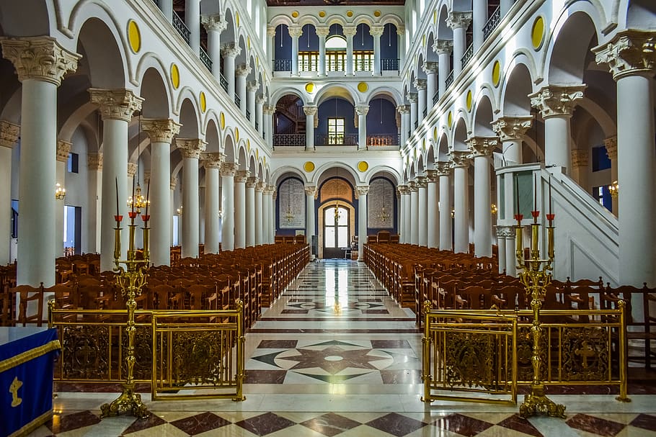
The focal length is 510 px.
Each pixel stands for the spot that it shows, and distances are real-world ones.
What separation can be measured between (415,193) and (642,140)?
1940 centimetres

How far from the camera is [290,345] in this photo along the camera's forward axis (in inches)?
303

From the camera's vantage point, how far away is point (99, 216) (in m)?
20.7

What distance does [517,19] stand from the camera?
1078 centimetres

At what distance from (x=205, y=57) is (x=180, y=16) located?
5.18 m

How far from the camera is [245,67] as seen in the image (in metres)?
21.5

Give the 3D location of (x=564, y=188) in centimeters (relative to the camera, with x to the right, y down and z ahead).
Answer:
(389, -49, 842)

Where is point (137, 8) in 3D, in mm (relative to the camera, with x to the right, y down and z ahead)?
(-3710, -4096, 9953)

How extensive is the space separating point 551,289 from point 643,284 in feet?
4.77

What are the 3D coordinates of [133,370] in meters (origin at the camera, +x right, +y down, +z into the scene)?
(-1.84, 1.44, 4.83)

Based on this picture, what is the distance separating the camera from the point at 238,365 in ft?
16.0

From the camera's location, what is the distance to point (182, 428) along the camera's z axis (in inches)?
172

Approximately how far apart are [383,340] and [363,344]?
1.45ft

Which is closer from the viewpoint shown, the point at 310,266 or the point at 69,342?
the point at 69,342

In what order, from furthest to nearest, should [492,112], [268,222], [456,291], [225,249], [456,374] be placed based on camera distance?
[268,222] → [225,249] → [492,112] → [456,291] → [456,374]

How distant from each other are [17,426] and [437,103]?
689 inches

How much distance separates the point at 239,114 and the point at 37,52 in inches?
540

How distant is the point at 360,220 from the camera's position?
29484mm

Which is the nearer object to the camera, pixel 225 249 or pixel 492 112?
pixel 492 112

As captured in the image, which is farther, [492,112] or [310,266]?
[310,266]

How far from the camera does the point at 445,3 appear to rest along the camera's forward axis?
16.9 m

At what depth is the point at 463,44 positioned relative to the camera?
16.1 m

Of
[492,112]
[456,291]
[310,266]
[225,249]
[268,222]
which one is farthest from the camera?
[268,222]
